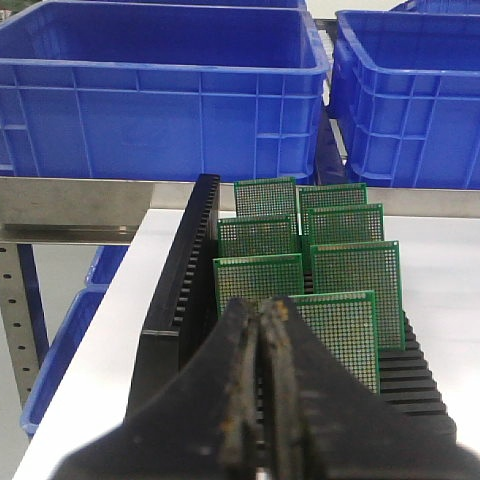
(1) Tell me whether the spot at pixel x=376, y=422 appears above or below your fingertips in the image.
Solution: Below.
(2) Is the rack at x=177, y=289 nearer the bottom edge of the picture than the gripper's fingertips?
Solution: No.
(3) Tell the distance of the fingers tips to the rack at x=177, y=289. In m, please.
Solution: Approx. 0.179 metres.
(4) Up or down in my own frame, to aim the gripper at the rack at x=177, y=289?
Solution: Down.
